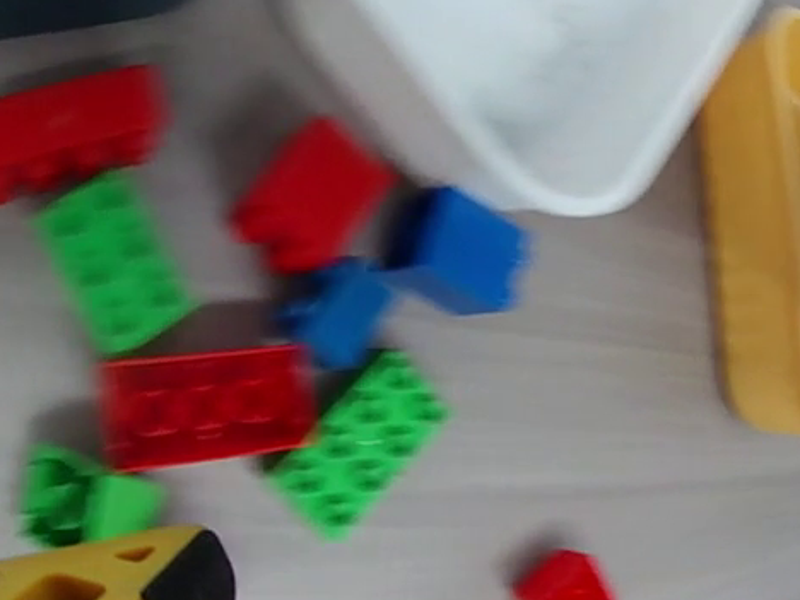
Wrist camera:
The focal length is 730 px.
(1) Right or left — which way should the gripper go to back away from the blue brick at column 457, row 253?
(A) left
(B) right
Solution: B
(2) Quick check: does the green lego at column 96, row 229 need to move right to match the stationary gripper's horizontal position?
(A) Yes
(B) No
Solution: A
(3) Are the jaws located right of the red lego at column 26, row 142 in this frame?
(A) No
(B) Yes
Solution: B
